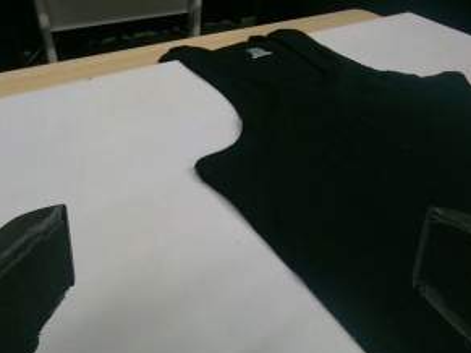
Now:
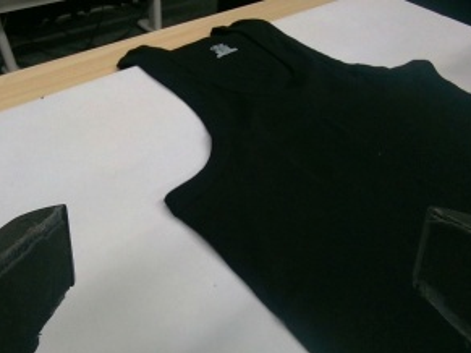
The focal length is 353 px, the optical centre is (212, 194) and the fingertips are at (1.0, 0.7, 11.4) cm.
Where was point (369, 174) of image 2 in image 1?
[395, 162]
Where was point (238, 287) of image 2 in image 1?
[260, 245]
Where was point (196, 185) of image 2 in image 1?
[225, 157]
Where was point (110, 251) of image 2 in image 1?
[141, 205]
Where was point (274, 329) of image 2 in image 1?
[293, 285]
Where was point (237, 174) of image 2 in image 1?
[265, 151]
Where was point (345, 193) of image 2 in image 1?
[370, 176]
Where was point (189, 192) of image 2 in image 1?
[218, 162]
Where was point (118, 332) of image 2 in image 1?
[143, 272]
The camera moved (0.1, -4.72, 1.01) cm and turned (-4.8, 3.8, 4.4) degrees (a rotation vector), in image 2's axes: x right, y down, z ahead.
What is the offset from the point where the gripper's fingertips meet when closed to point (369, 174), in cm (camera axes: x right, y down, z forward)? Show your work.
Same point in image 1: (395, 162)
Lens distortion: small
Corrected for the turn = (395, 162) rotated by (4.8, -3.8, -4.4) degrees = (364, 121)
Shift in y = 121 - 174 = -53 px
Pixels from centre = 121 - 194 = -73 px
Depth = (focal length × move down - pixels from centre × move ahead) / shift = (353 × (-4.72) - (-73) × 1.01) / (-53) = (-1666.16 - (-73.73)) / (-53) = -1592.43 / (-53) = 30.0 cm
Right of the camera ≈ 13.5 cm
Down from the camera ≈ -1.8 cm
From the fingertips = (right, down, depth) - fingertips = (13.5, -1.8, 30.0) - (1.0, 0.7, 11.4) = (12.5, -2.5, 18.6) cm
Would the fingertips close on that exact spot? no
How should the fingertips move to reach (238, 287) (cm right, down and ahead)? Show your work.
Same point in image 1: (260, 245)
Lens distortion: small
Corrected for the turn = (260, 245) rotated by (4.8, -3.8, -4.4) degrees = (239, 212)
Shift in y = 212 - 287 = -75 px
Pixels from centre = 212 - 194 = 18 px
Depth = (focal length × move down - pixels from centre × move ahead) / shift = (353 × (-4.72) - 18 × 1.01) / (-75) = (-1666.16 - 18.18) / (-75) = -1684.34 / (-75) = 22.5 cm
Right of the camera = (x - centre x) × depth / focal length = (238 - 212) × 22.5 / 353 = 1.7 cm
Down from the camera = (y - centre y) × depth / focal length = (287 - 194) × 22.5 / 353 = 5.9 cm
From the fingertips = (right, down, depth) - fingertips = (1.7, 5.9, 22.5) - (1.0, 0.7, 11.4) = (0.7, 5.2, 11.1) cm
Would the fingertips close on that exact spot? no
